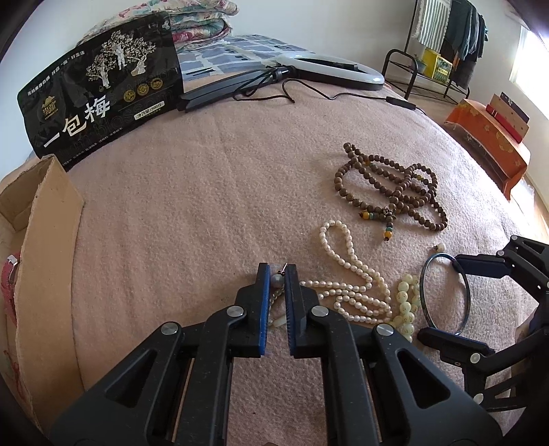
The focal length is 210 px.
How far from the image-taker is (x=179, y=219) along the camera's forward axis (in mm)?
144

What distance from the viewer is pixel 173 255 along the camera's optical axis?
5.01 inches

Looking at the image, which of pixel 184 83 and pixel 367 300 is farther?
pixel 184 83

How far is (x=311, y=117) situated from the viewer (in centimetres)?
24.1

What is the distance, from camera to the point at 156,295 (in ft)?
0.361

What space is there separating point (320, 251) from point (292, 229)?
0.96 inches

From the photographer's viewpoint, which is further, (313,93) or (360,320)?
(313,93)

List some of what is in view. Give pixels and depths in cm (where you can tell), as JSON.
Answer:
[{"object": "cardboard box", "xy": [41, 247]}, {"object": "pearl necklace", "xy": [354, 269]}, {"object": "pearl earring", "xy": [277, 280], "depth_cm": 12.0}, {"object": "orange stool", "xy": [487, 144]}, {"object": "black snack bag", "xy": [102, 102]}, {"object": "red watch strap", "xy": [8, 284]}]

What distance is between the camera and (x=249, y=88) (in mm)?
278

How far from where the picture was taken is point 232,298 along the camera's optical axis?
11.4 centimetres

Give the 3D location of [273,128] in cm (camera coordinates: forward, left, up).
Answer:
(21.9, 0.1, 9.6)

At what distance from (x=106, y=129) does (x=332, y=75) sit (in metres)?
0.374

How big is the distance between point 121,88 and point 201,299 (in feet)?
0.884

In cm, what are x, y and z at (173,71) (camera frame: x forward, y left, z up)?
(20.9, 13.7, 19.4)

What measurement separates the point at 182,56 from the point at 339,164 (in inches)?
31.25

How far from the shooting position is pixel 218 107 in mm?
248

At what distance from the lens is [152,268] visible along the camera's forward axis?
4.72 inches

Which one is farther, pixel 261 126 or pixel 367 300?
pixel 261 126
